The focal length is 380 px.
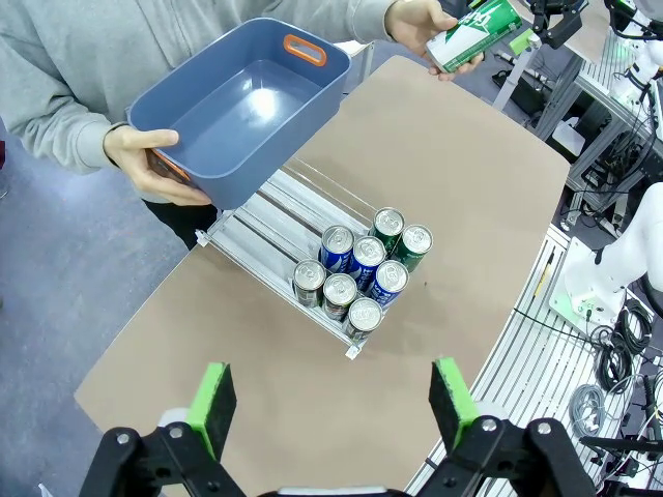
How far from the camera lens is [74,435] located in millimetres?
1241

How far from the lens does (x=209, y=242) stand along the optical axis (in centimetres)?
71.5

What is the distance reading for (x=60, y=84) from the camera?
424 millimetres

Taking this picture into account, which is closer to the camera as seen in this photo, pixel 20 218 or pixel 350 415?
pixel 350 415

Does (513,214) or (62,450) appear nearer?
(513,214)

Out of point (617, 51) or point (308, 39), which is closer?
point (308, 39)

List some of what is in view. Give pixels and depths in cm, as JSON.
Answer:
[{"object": "counter", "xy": [435, 167], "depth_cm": 82.3}, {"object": "rack", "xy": [271, 222], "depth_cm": 73.8}]

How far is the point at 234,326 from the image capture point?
0.66m

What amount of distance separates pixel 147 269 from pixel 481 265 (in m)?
1.45

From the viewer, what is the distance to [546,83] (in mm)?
2253

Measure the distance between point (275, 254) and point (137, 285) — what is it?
1.17 metres

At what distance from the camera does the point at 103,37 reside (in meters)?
0.41

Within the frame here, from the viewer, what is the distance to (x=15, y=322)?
1.40m

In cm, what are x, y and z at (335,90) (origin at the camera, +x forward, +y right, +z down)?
(50.0, 0.3, -22.9)

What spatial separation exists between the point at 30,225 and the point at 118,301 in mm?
828

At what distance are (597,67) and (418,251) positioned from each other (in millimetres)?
1652

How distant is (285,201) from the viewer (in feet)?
2.48

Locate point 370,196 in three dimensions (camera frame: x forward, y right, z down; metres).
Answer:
(0.779, 0.078, -0.115)
